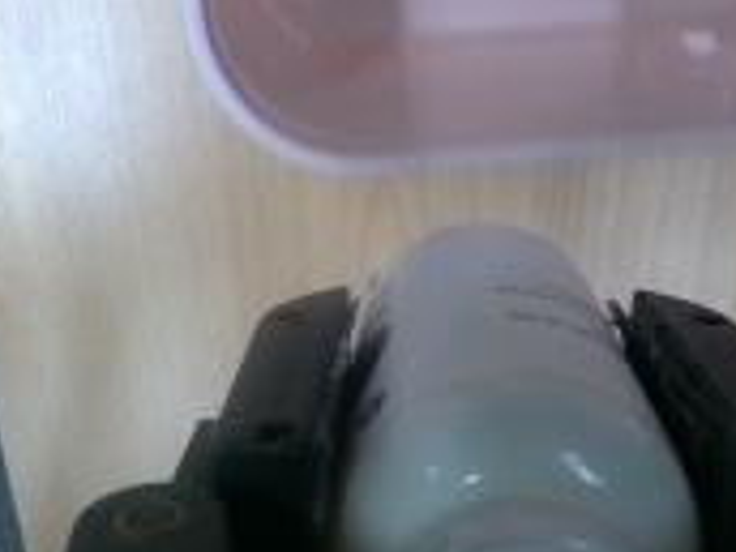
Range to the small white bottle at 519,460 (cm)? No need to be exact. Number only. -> 7
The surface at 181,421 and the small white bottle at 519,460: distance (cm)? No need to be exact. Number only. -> 24
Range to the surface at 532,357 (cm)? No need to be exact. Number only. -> 8
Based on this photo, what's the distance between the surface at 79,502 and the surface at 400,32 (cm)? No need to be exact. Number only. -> 18
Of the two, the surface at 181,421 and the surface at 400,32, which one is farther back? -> surface at 181,421
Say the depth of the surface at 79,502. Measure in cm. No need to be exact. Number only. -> 31
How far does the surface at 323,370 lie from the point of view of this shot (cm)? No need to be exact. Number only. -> 9
